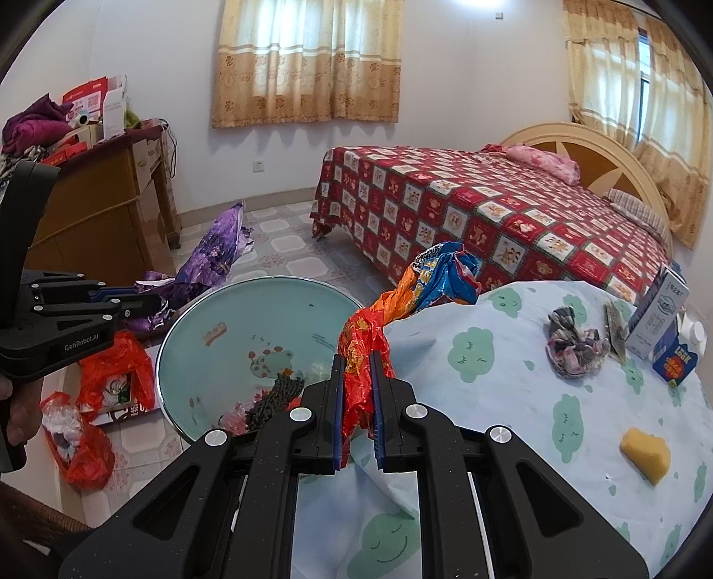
Not the pixel distance, the real one: how far is the cloth-covered table at (513, 401) from point (137, 202)?
A. 199.0 centimetres
B. 101.2 centimetres
B.

How far back from the lens is the basin at (196, 325)?
A. 13.0 centimetres
B. 28.1 centimetres
C. 6.0 centimetres
B.

Is the crumpled patterned wrapper at (575, 348) nearer than 41 centimetres to the camera or not?
A. Yes
B. No
A.

Give me the range from the camera to the bed at (490, 214).
A. 62.4 centimetres
B. 23.6 centimetres
C. 38.4 centimetres
A.

